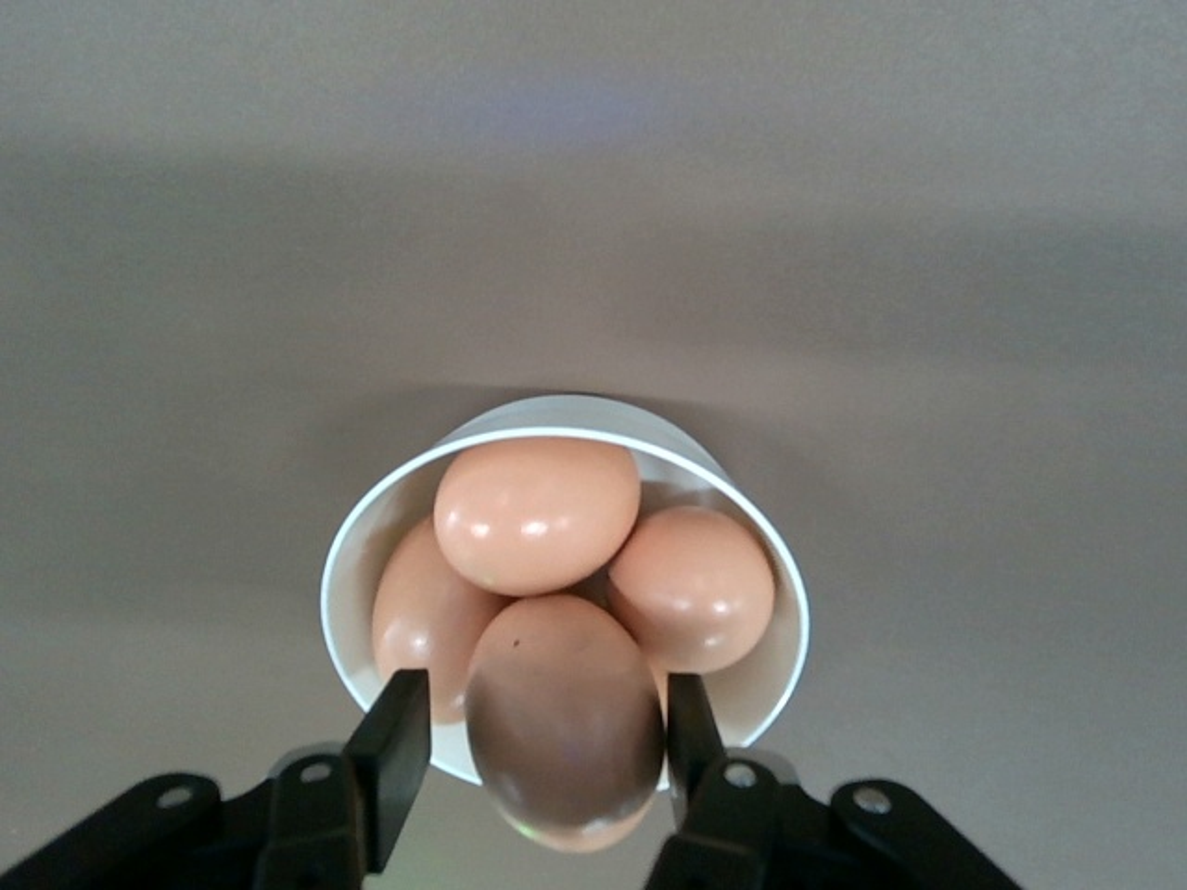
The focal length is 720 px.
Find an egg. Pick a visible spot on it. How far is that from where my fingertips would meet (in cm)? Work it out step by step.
Where the fingertips would meet: pixel (550, 709), depth ≈ 16.4 cm
Egg: pixel (564, 712), depth ≈ 14.0 cm
Forward = object depth - fingertip depth = 14.0 - 16.4 = -2.4 cm
Right of the fingertips ≈ 0.4 cm
Down from the fingertips ≈ -0.8 cm
Total distance = sqrt(forward^2 + right^2 + down^2) = sqrt((-2.4)^2 + 0.4^2 + (-0.8)^2) = 2.6 cm
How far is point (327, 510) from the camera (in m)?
0.219
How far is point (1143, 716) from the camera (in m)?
0.240
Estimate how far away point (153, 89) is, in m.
0.166
